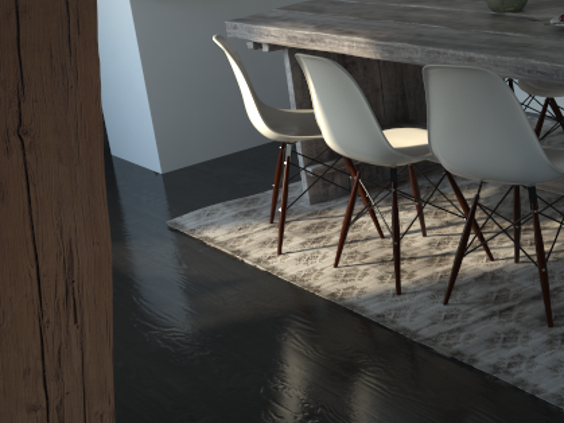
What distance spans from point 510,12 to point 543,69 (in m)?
0.83

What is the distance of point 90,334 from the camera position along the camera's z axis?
1.36 m

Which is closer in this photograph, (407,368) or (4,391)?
(4,391)

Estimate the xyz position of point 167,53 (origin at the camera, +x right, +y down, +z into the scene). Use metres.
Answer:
(-0.54, -0.74, 5.66)

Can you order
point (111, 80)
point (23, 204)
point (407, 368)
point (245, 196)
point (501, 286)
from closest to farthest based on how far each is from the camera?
point (23, 204) → point (407, 368) → point (501, 286) → point (245, 196) → point (111, 80)

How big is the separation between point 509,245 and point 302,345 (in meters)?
0.95

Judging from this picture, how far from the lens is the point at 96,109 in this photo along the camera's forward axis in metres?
1.32

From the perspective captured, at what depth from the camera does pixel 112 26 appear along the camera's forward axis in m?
5.78

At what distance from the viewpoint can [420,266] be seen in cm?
410

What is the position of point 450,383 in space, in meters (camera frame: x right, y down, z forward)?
(0.46, 0.47, 3.24)

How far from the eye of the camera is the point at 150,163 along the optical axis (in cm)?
586

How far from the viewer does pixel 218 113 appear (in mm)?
5864

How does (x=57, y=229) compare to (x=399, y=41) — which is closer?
(x=57, y=229)

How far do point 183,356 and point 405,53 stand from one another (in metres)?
1.18

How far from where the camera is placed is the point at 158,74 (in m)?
5.66

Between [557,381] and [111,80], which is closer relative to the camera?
[557,381]

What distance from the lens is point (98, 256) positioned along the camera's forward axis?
1345mm

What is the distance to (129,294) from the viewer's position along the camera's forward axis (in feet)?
14.0

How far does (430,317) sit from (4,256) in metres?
2.52

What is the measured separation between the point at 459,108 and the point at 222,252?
1432mm

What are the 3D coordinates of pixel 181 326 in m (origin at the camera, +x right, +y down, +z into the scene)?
(-0.33, 0.38, 3.90)

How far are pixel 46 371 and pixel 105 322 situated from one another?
0.28ft

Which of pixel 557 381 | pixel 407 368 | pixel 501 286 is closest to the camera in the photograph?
pixel 557 381
